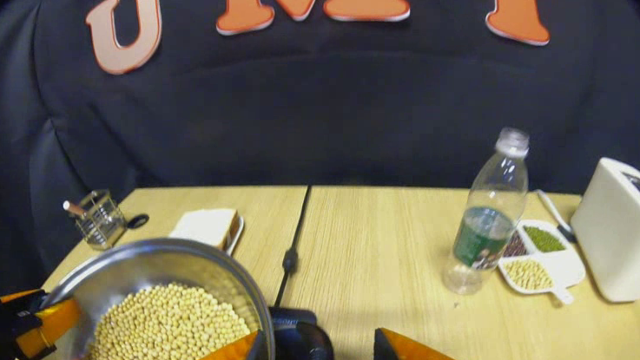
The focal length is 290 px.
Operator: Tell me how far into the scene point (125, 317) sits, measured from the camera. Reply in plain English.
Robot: That's 7.5 in.
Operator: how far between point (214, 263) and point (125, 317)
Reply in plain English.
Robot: It's about 4.8 in.
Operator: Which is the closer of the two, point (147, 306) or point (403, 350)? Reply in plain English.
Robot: point (403, 350)
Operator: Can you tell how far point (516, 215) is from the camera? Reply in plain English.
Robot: Somewhere near 7.7 in.
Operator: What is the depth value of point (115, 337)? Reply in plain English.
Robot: About 6.7 in.
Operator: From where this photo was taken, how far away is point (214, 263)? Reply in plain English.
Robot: The camera is 7.9 in from point (214, 263).
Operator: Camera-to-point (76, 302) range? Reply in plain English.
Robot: Approximately 6.9 in.
